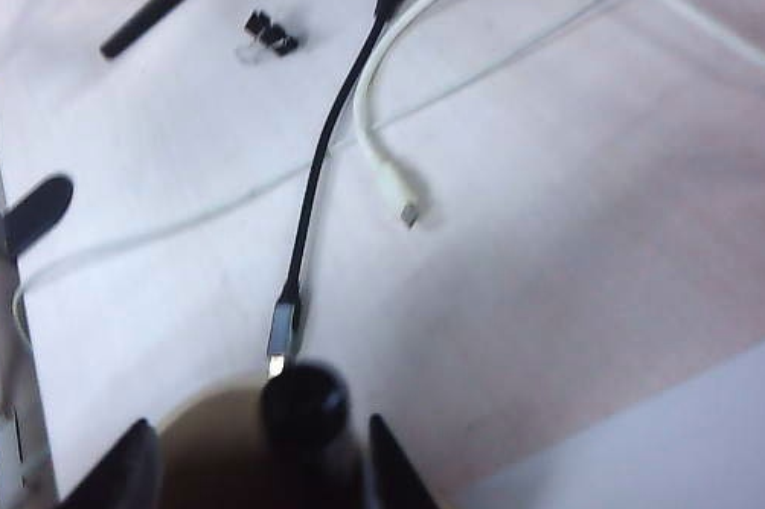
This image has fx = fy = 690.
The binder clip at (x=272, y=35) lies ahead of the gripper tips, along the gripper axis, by 27.5 centimeters.
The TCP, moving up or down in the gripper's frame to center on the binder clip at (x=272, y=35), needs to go 5.2 centimeters down.
